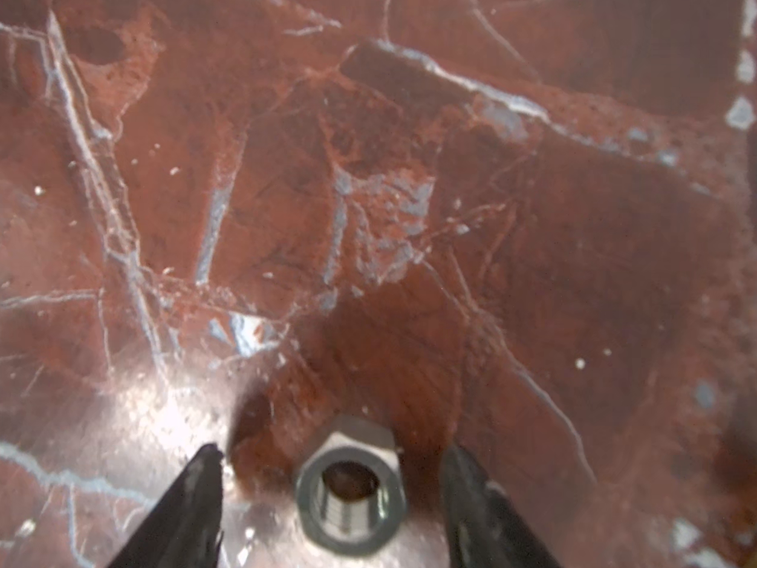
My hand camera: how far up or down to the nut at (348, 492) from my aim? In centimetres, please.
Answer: Down: 1.0 cm
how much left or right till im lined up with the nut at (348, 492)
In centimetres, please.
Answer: Right: 0.4 cm
